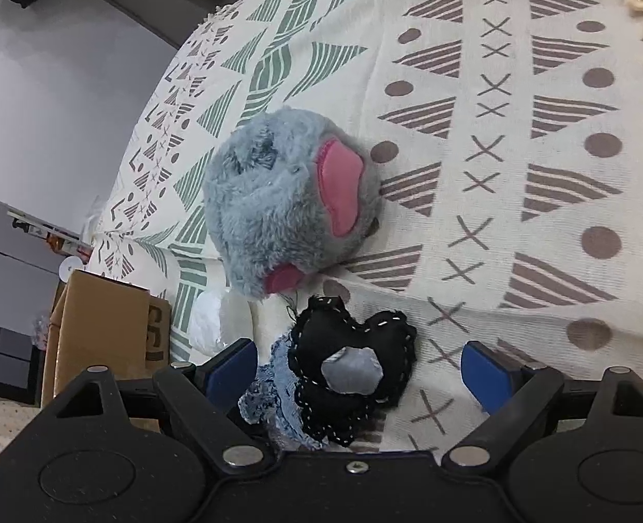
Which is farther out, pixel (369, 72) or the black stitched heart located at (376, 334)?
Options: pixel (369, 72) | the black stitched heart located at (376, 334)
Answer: pixel (369, 72)
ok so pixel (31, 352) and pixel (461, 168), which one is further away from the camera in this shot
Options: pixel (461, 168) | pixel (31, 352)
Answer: pixel (31, 352)
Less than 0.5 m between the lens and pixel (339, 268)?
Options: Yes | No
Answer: Yes
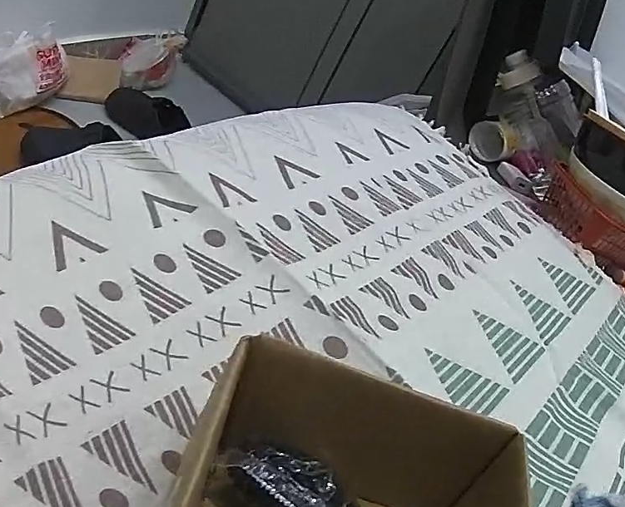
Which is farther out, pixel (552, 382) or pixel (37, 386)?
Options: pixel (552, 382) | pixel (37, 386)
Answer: pixel (552, 382)
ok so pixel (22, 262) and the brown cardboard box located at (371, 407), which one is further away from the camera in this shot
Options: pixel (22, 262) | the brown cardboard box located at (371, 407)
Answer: pixel (22, 262)
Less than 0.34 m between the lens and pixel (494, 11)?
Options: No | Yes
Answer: No
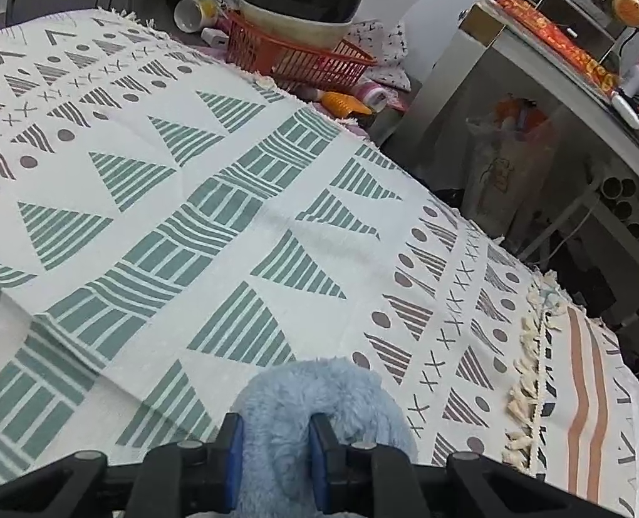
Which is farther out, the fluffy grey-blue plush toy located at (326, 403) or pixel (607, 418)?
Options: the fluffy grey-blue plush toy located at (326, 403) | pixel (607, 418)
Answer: pixel (607, 418)
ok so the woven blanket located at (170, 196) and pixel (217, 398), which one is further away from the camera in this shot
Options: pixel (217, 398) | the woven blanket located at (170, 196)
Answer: the woven blanket located at (170, 196)
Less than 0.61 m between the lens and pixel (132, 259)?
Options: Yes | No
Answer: Yes
